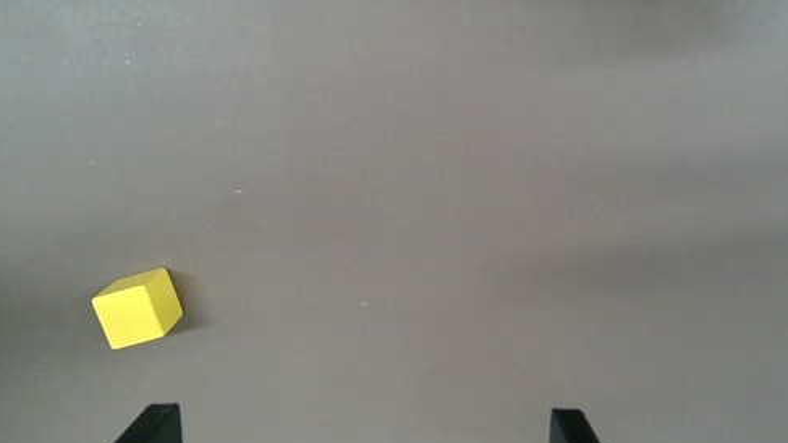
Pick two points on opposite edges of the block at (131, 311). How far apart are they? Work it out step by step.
Actual span ≈ 6.6 cm
Edges: (100, 323), (176, 295)
Span in the image = sqrt((176 - 100)^2 + (323 - 295)^2) = 81 px
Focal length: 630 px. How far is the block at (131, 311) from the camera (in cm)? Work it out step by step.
Depth = focal length * actual span / span in the image = 630 * 6.6 / 81 = 51.3 cm
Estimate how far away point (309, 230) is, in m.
0.562
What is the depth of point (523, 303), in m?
0.575
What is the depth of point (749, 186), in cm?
54.9
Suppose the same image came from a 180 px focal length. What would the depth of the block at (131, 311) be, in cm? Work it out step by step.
Depth = focal length * actual span / span in the image = 180 * 6.6 / 81 = 14.7 cm
